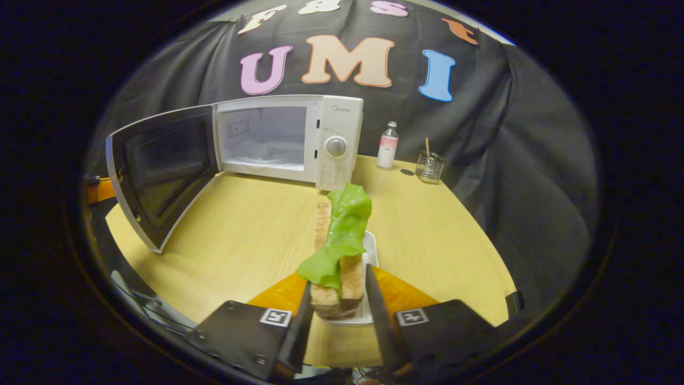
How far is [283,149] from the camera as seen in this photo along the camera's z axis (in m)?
0.471

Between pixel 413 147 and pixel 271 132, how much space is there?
57.2cm

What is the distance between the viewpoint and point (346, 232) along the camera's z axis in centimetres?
13.0

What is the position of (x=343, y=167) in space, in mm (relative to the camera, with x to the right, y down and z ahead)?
(1, -74, 375)

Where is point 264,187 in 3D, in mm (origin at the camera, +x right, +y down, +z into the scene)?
(-200, -24, 408)

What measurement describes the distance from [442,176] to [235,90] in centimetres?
112.0

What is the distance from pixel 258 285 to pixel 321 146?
314 mm

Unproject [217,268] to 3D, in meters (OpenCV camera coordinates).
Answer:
(-0.195, 0.126, 0.191)

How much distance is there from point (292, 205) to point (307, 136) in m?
0.182

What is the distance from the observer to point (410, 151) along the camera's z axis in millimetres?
690

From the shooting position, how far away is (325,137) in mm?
334

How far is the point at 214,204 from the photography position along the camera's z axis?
315 mm

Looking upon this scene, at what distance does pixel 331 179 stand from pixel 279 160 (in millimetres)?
176

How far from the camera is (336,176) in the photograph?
390mm

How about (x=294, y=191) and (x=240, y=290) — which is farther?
(x=294, y=191)

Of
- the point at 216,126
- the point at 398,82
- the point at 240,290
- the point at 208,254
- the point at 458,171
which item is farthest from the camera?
the point at 458,171

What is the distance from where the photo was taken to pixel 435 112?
561 millimetres

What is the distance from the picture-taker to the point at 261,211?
0.328 meters

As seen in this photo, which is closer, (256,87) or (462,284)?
(462,284)

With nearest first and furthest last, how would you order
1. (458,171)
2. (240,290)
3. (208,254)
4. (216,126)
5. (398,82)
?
(240,290) < (208,254) < (216,126) < (398,82) < (458,171)

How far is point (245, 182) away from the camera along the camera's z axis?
1.370 feet

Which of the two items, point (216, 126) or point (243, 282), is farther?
point (216, 126)

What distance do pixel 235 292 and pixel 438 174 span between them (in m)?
0.681
